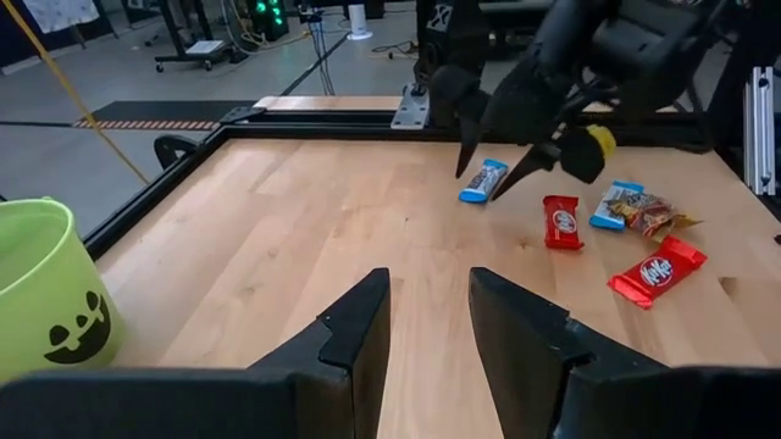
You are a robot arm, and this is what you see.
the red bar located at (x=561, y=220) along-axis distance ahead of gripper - 298 millimeters.
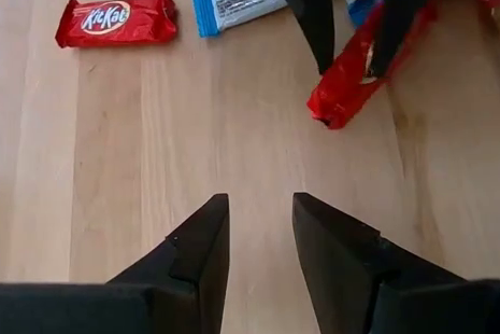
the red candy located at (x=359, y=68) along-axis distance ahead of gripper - 70 millimeters.
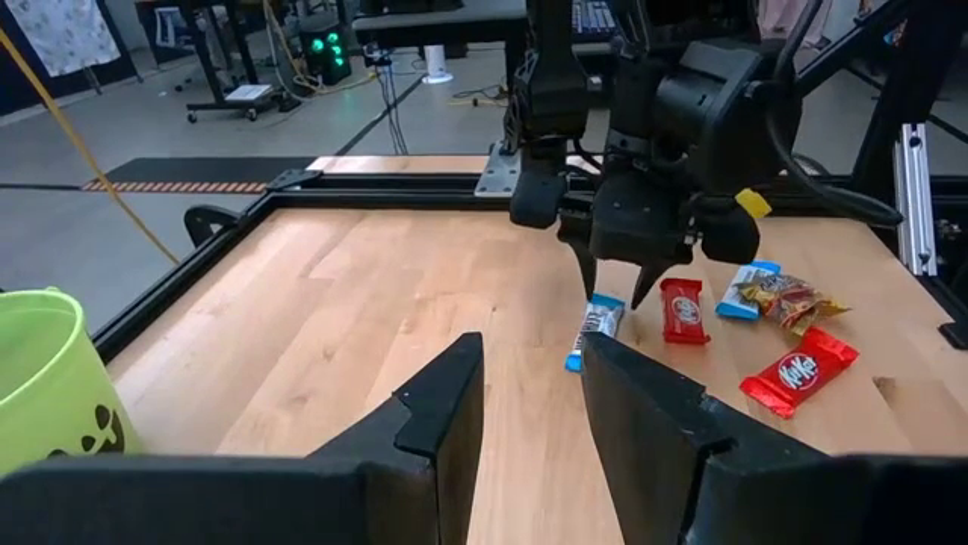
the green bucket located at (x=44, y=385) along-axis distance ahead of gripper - 131 millimeters.
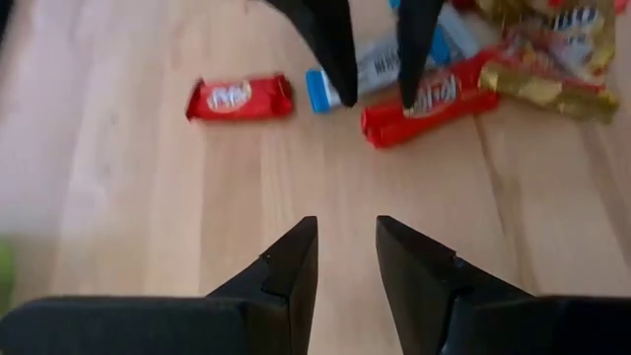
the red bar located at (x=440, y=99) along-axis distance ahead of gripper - 88 millimeters.
